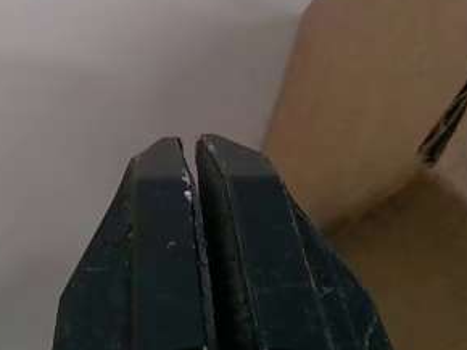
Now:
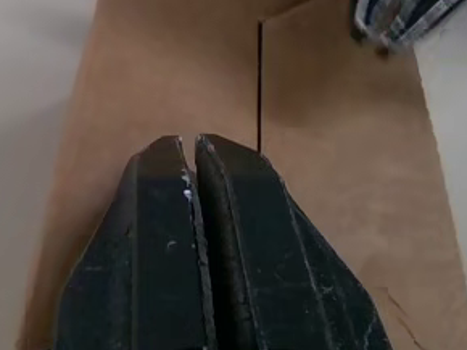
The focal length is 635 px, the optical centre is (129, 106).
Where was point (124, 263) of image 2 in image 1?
on the gripper
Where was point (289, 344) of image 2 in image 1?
on the gripper
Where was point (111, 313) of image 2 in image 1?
on the gripper
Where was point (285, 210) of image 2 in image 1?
on the gripper
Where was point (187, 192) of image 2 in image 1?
on the gripper
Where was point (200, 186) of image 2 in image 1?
on the gripper
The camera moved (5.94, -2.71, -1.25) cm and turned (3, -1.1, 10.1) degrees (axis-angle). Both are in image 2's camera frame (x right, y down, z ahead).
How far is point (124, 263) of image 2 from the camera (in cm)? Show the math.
Same point in image 1: it moves with the camera, so can't triangulate
Estimated depth ~ 6.6 cm
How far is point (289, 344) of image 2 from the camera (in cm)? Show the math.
Same point in image 1: it moves with the camera, so can't triangulate
Estimated depth ~ 5.7 cm
